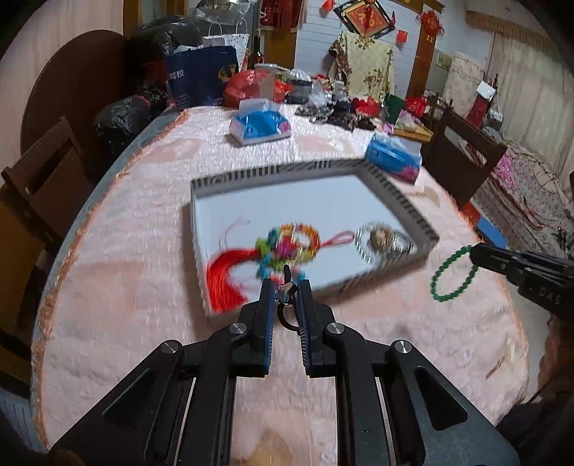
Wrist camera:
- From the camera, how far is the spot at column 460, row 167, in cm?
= 67.7
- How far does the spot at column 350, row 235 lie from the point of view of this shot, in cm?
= 31.0
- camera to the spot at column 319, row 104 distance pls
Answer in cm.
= 63.7
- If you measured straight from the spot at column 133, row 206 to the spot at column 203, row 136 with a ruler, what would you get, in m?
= 0.288
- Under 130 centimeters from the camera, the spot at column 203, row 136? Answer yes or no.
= Yes
